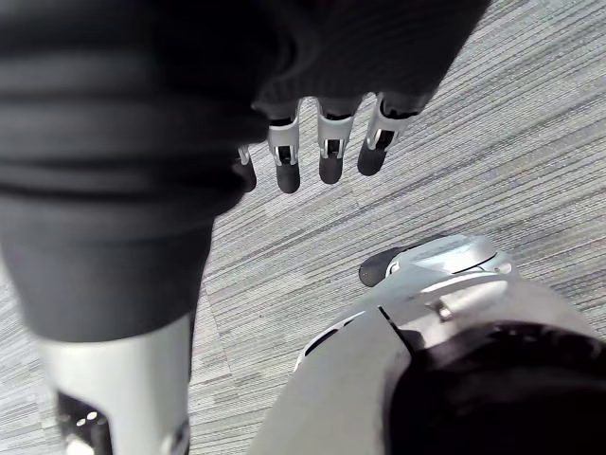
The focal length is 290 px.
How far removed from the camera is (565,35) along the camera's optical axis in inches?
16.36

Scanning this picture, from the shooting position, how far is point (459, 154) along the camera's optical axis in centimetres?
46.9

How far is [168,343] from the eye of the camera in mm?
61

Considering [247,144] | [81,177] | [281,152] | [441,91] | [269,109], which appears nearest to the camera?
[81,177]

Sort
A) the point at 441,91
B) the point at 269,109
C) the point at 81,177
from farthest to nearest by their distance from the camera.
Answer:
1. the point at 441,91
2. the point at 269,109
3. the point at 81,177

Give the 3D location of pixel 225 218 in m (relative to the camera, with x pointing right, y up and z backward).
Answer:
(-0.155, 0.044, -0.650)

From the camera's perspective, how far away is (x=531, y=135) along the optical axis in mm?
432

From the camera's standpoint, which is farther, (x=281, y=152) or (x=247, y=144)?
(x=281, y=152)

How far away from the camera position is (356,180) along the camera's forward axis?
0.536 metres

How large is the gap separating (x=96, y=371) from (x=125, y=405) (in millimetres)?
13

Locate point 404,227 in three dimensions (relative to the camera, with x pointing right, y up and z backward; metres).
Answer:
(0.194, 0.018, -0.502)

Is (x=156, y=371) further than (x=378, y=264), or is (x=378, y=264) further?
(x=378, y=264)

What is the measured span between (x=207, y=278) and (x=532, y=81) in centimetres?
69.8

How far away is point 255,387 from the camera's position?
2.034ft

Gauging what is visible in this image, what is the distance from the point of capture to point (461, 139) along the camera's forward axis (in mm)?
468

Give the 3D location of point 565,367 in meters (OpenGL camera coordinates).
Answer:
(0.096, -0.046, -0.099)

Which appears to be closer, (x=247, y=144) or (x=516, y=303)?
(x=247, y=144)

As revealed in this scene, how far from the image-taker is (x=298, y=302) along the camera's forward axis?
58.0 centimetres

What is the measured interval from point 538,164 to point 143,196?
1.829 ft

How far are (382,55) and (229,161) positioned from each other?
52 millimetres

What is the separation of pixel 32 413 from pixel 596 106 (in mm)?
1617

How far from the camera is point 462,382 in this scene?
8.1cm

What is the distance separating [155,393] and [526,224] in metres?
0.537
